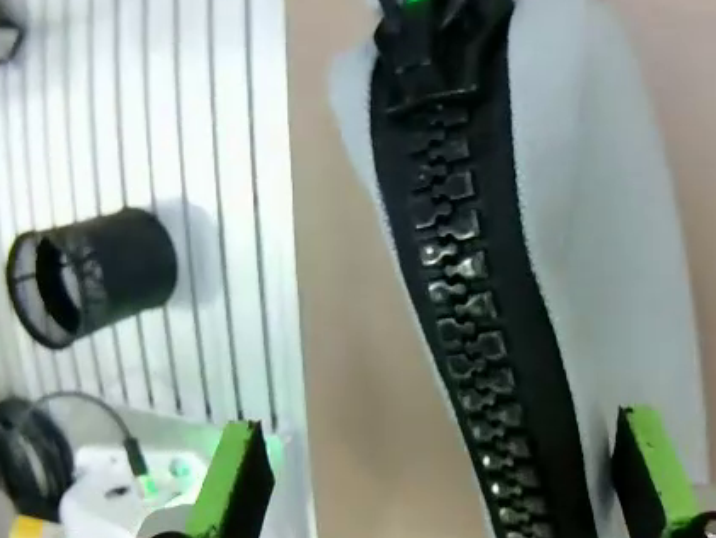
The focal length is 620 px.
- sensor-to-grey pouch at pixel column 539, row 280 distance: 120 millimeters
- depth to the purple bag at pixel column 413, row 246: Not in view
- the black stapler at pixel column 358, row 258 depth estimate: Not in frame
- more distant: the spot at pixel column 543, row 411 or the spot at pixel column 317, row 455: The spot at pixel column 317, row 455
